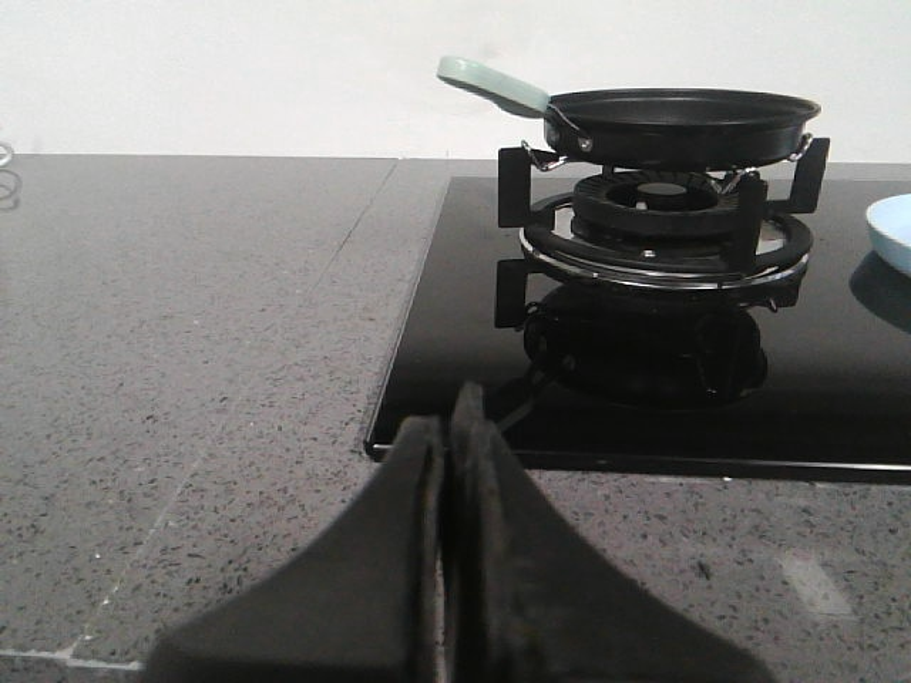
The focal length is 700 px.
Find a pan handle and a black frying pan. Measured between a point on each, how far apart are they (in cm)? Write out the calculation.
Pan handle: pixel (510, 93), depth ≈ 35.3 cm
Black frying pan: pixel (631, 128), depth ≈ 36.4 cm
Offset in the image plane ≈ 6.5 cm
Depth offset = 36.4 - 35.3 = 1.1 cm
Total distance = sqrt(offset in the image plane^2 + depth offset^2) = sqrt(6.5^2 + 1.1^2) = 6.6 cm
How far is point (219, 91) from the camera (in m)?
0.702
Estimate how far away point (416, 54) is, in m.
0.677
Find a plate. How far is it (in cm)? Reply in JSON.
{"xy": [887, 214], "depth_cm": 44.9}
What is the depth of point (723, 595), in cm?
19.6
